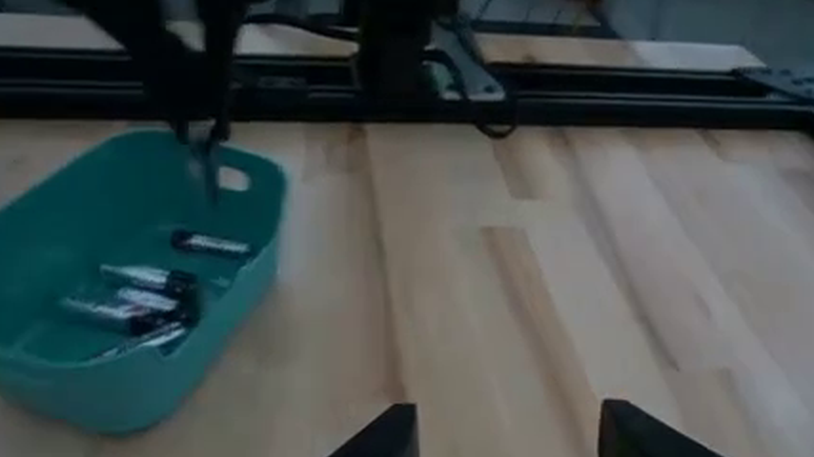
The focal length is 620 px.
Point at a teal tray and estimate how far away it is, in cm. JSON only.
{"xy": [100, 214], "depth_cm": 32.2}
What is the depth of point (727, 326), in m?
0.354
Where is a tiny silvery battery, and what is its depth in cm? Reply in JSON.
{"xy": [130, 318], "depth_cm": 29.5}
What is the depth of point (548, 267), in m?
0.375
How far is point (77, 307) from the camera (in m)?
0.299
